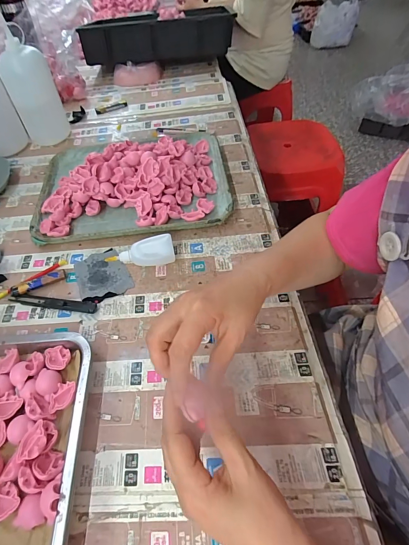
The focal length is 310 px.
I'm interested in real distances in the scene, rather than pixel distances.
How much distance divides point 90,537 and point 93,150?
24.64 inches

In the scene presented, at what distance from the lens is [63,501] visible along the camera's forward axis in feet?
0.857

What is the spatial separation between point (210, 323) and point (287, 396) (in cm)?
15.6

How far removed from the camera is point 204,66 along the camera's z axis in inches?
35.38

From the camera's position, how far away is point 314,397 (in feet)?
1.123

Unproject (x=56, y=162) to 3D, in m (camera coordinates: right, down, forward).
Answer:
(-0.308, -0.223, 0.587)

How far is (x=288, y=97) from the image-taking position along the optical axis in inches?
53.92

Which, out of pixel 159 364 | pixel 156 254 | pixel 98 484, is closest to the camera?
pixel 159 364

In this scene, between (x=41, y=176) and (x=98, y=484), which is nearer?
(x=98, y=484)

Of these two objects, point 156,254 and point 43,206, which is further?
point 43,206

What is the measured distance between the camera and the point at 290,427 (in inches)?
12.77

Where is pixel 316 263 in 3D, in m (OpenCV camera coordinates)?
(0.124, -0.010, 0.376)

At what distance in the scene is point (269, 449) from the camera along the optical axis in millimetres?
312

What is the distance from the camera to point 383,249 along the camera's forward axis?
0.924 ft

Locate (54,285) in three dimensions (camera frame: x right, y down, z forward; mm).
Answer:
(-230, 21, 432)

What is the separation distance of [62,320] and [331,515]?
35.9 cm

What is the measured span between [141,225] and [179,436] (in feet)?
1.074

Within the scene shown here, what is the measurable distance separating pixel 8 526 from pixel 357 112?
2.299m

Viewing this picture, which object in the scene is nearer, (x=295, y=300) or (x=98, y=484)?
(x=98, y=484)

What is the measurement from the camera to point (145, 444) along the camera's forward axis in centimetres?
31.1

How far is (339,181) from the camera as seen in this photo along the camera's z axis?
3.146 ft

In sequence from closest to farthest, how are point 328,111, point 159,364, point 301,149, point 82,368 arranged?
point 159,364
point 82,368
point 301,149
point 328,111

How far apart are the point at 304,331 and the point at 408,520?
196 millimetres
